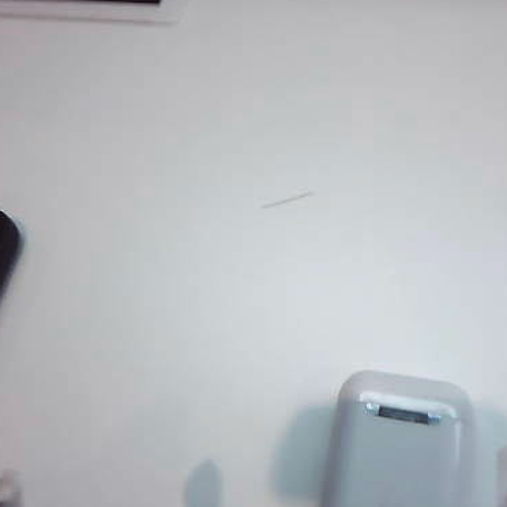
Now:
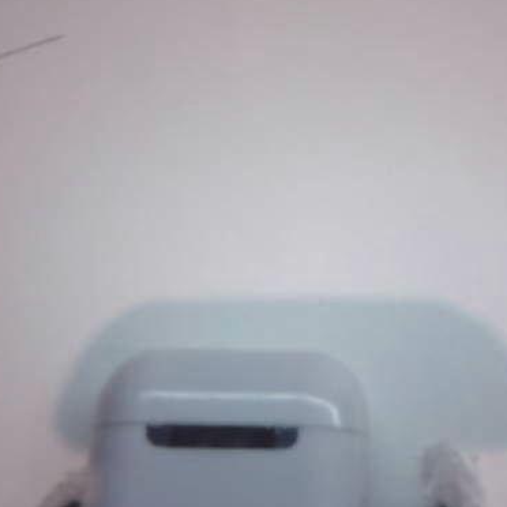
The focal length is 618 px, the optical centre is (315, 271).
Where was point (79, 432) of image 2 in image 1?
[320, 414]
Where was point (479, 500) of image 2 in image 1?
out of view
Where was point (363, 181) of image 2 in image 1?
[482, 291]
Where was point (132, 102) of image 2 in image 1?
[350, 234]
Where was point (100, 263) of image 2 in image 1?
[331, 325]
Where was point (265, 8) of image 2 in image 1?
[429, 181]
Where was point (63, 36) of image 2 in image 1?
[311, 191]
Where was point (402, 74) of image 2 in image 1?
out of view
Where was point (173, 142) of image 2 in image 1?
[372, 259]
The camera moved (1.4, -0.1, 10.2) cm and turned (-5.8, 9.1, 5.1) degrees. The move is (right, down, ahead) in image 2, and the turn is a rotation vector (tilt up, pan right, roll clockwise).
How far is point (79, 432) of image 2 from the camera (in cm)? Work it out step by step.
Same point in image 1: (320, 414)
Lens distortion: small
Corrected for the turn = (320, 414) rotated by (5.8, -9.1, -5.1) degrees = (232, 354)
Shift in x = 232 - 79 = 153 px
Pixels from centre = 232 - 315 = -83 px
Depth = (focal length * move right - pixels from centre * move ahead) / shift = (618 * 1.4 - (-83) * 10.2) / 153 = (865.2 - (-846.6)) / 153 = 1711.8 / 153 = 11.2 cm
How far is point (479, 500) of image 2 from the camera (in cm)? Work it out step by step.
Same point in image 1: out of view, so can't triangulate
Depth by eye ≈ 10.9 cm
